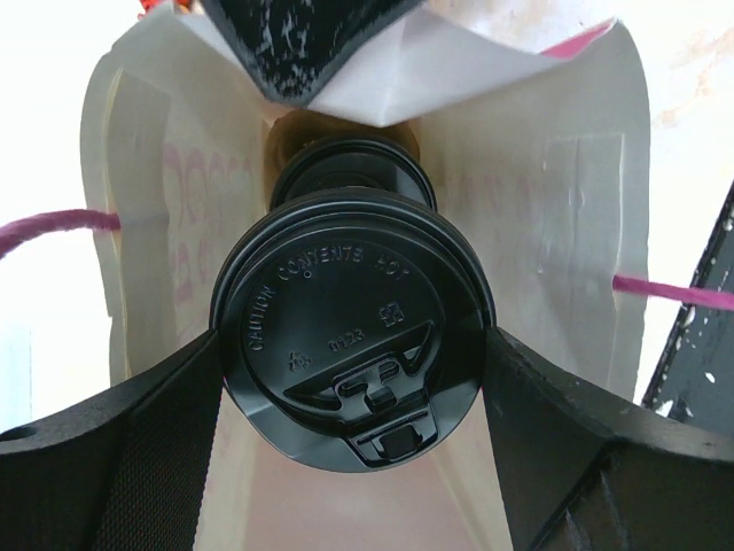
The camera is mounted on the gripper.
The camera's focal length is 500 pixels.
estimated depth of the point at (442, 323) - 14.2 centimetres.
depth reading for the point at (34, 401) - 70.9 centimetres.
nearer the camera, the point at (286, 26) or the point at (491, 374) - The point at (286, 26).
spatial distance the point at (491, 374) to the point at (286, 26) - 9.8 centimetres.
distance from the point at (679, 70) to the point at (398, 296) - 26.2 centimetres.
